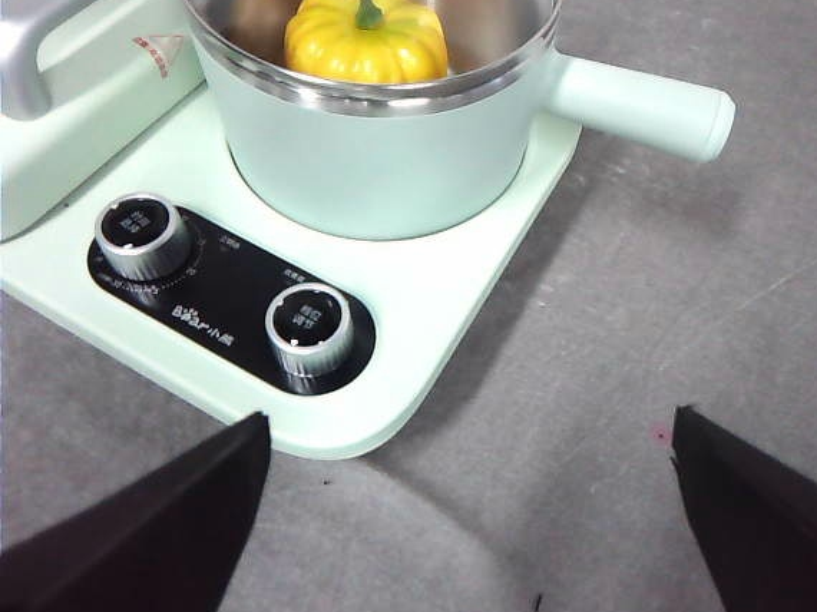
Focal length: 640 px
Gripper needs to go left or right to reach the pumpkin at pixel (366,32)?
[A] left
[B] right
=> A
Follow the gripper's pointing line: does it get within 23 mm of the steamer at pixel (374,135)?
[A] No
[B] Yes
=> A
Depth reading at the pumpkin at pixel (366,32)?
[A] 302 mm
[B] 448 mm
=> A
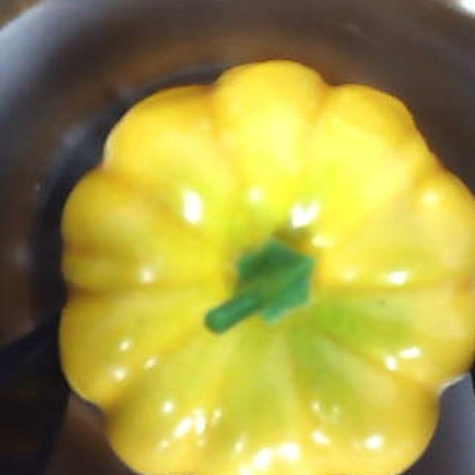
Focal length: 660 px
Depth reading at the yellow pumpkin?
[A] 187 mm
[B] 95 mm
=> B
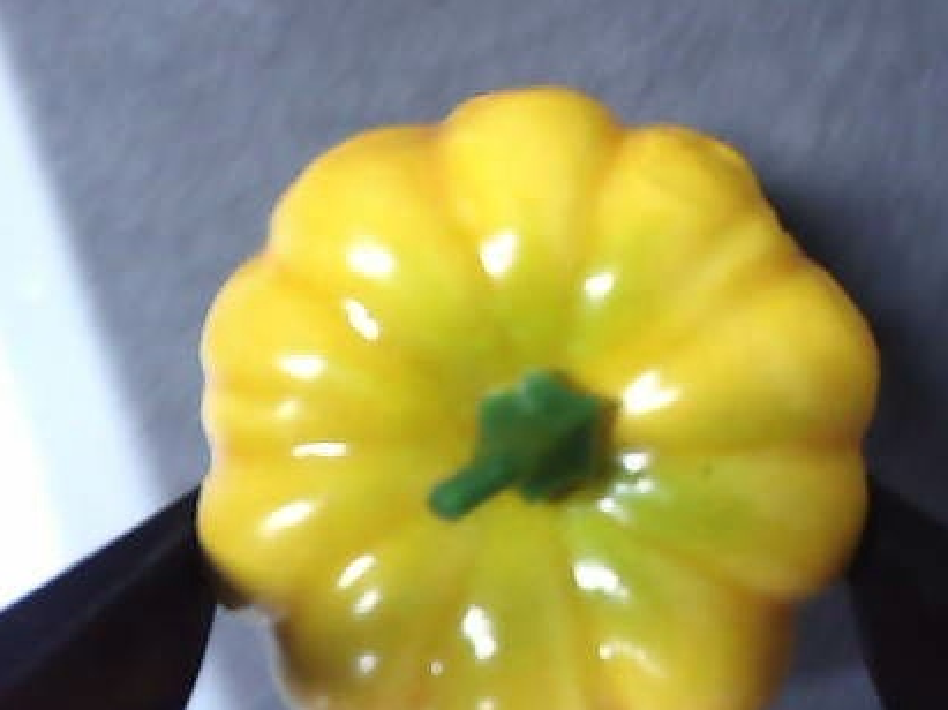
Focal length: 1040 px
Depth reading at the yellow pumpkin?
[A] 93 mm
[B] 169 mm
[C] 52 mm
=> A
